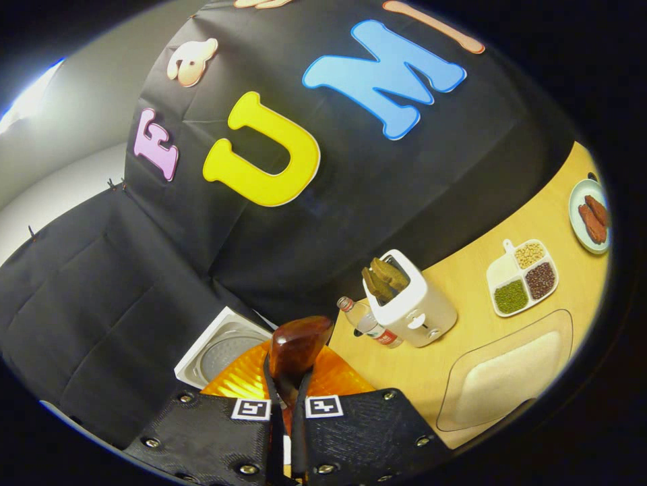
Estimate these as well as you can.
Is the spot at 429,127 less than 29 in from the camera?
yes
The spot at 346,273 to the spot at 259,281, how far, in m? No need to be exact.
0.28
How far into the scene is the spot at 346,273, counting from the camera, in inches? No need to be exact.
24
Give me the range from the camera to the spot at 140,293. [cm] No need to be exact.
53
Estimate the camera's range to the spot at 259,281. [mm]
652
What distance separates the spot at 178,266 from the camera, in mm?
645
